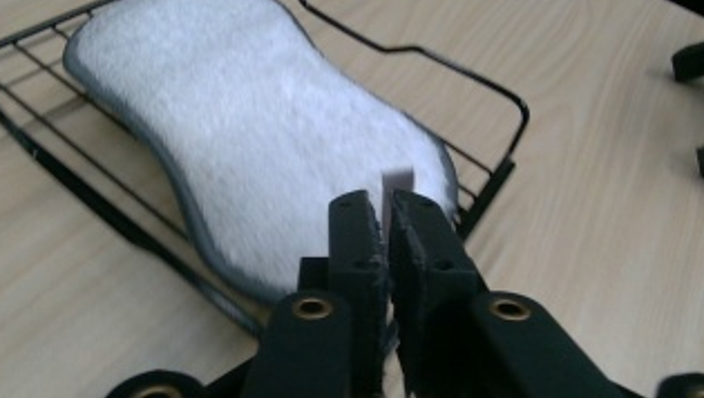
Is the surface at (291, 200) further back in the scene than the surface at (579, 186)? (yes/no)
=> No
distance from camera to the surface at (197, 57)?
=> 7.4 inches
Give me the difference in range between the surface at (363, 171) and the surface at (503, 318), the first being farther.
=> 4.1 inches
How far does the camera sit from the surface at (206, 354)?
=> 6.7 inches
